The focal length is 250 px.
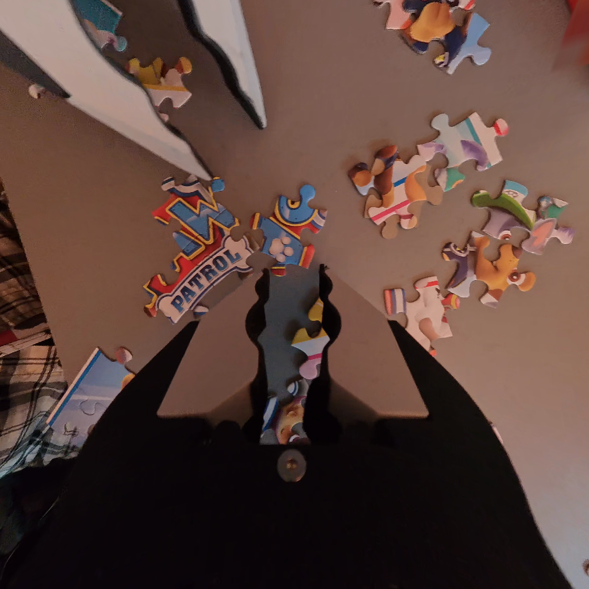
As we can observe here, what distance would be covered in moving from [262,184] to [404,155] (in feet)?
0.296

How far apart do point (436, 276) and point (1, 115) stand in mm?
305

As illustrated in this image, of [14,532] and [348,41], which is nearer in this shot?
[348,41]

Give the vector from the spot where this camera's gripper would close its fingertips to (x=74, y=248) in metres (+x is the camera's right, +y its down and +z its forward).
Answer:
(-0.149, -0.016, 0.014)

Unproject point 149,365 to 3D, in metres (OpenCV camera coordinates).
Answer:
(-0.044, 0.021, 0.075)

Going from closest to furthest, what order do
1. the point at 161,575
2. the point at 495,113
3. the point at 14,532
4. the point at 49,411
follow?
the point at 161,575, the point at 495,113, the point at 49,411, the point at 14,532

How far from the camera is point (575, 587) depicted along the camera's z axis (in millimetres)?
156

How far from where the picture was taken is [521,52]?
146 millimetres

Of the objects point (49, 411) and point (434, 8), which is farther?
point (49, 411)

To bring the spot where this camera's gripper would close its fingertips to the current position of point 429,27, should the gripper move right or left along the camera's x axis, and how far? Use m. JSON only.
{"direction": "right", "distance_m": 0.079}

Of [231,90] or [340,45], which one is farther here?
[340,45]

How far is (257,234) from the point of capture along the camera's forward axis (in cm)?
16.0

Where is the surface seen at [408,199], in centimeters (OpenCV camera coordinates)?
(7.0, -5.8, 15.2)

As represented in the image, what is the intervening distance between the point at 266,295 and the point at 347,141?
111 mm

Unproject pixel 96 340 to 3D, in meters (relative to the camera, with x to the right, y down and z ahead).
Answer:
(-0.136, 0.032, 0.169)

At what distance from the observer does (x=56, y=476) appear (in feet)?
1.252

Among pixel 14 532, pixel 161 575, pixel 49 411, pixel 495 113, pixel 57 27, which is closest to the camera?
pixel 161 575

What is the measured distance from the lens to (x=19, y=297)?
0.778 feet

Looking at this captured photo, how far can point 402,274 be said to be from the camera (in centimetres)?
15.6

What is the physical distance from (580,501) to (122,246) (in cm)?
33.5

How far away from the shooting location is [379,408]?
64 millimetres

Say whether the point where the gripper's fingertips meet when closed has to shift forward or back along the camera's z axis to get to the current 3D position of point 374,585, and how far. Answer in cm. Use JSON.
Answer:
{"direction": "back", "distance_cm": 11.6}

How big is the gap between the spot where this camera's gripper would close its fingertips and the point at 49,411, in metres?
0.336

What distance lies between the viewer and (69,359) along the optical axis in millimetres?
171

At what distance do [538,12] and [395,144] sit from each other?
10.9 cm

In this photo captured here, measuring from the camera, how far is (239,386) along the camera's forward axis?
2.71 inches

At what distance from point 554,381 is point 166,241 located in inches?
10.28
